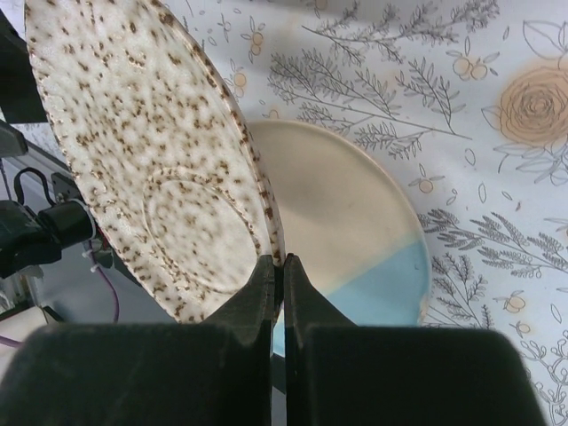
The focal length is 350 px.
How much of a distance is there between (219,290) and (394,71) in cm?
17.4

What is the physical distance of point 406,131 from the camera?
0.766 ft

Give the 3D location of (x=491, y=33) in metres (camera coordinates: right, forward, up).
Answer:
(0.114, 0.190, 0.101)

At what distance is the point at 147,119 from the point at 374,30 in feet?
0.529

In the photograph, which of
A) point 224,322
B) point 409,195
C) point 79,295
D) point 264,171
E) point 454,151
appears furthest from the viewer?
point 79,295

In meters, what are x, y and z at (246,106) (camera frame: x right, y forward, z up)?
(-0.033, 0.298, 0.095)

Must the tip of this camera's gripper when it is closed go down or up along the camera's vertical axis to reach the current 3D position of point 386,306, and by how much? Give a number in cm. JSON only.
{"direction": "down", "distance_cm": 4.3}

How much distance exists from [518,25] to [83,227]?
1.742ft

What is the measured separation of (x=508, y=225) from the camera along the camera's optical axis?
0.721 feet

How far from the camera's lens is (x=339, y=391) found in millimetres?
30

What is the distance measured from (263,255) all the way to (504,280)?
0.184 meters

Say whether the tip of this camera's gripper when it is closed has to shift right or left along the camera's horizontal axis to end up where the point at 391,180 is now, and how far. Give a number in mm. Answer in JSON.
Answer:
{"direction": "right", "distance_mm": 63}

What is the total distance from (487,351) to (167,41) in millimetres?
124

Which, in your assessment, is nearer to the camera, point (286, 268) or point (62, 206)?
point (286, 268)

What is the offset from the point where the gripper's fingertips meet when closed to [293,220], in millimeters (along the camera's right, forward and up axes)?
(8, 98, 17)

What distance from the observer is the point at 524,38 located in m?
0.183

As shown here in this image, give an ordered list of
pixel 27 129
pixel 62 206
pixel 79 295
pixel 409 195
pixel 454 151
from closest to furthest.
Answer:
1. pixel 454 151
2. pixel 409 195
3. pixel 62 206
4. pixel 27 129
5. pixel 79 295

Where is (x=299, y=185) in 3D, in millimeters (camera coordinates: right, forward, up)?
(10, 236, 22)

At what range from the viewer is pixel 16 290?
0.884 meters

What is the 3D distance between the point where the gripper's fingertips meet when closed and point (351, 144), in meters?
0.093

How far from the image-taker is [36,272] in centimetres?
77.3

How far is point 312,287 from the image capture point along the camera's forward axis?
0.102 m

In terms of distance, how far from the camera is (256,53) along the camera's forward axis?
27.5 cm

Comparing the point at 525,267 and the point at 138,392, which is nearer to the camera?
the point at 138,392

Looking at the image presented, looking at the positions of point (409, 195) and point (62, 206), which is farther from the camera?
point (62, 206)

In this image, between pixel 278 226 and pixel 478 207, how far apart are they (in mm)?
164

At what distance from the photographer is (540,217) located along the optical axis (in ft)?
0.684
